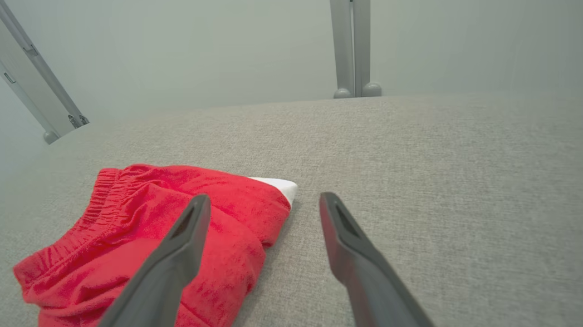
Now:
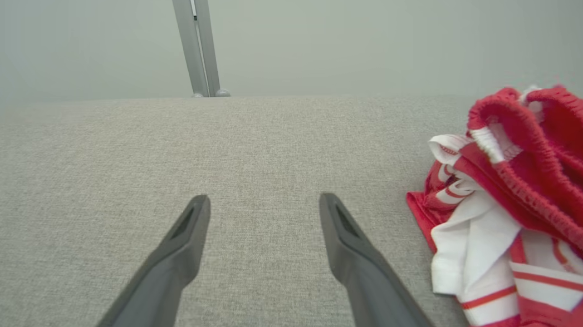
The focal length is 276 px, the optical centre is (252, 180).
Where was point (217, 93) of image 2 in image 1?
[365, 88]
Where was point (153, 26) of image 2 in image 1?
[301, 16]
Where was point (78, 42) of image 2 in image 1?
[222, 42]
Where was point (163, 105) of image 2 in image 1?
[342, 109]
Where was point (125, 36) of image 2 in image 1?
[270, 31]
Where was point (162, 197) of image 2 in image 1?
[410, 256]
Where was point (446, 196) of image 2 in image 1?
out of view
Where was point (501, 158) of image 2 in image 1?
out of view
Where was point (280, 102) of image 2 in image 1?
[519, 103]
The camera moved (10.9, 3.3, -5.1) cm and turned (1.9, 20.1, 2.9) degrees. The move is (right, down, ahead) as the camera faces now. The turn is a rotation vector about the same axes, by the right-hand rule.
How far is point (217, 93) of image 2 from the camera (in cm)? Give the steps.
Match in image 1: (365, 88)
Lens distortion: small
Corrected for the turn = (365, 88) rotated by (-1.9, -20.1, -2.9) degrees = (258, 101)
Shift in x = 258 - 217 = 41 px
Pixels from centre = 258 - 252 = 6 px
Depth = (focal length * move right - pixels from centre * move ahead) / shift = (276 * 10.9 - 6 * (-5.1)) / 41 = (3008.4 - (-30.6)) / 41 = 3039 / 41 = 74.1 cm
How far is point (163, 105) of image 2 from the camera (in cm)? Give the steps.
Match in image 1: (342, 109)
Lens distortion: small
Corrected for the turn = (342, 109) rotated by (-1.9, -20.1, -2.9) degrees = (239, 120)
Shift in x = 239 - 163 = 76 px
Pixels from centre = 239 - 252 = -13 px
Depth = (focal length * move right - pixels from centre * move ahead) / shift = (276 * 10.9 - (-13) * (-5.1)) / 76 = (3008.4 - 66.3) / 76 = 2942.1 / 76 = 38.7 cm
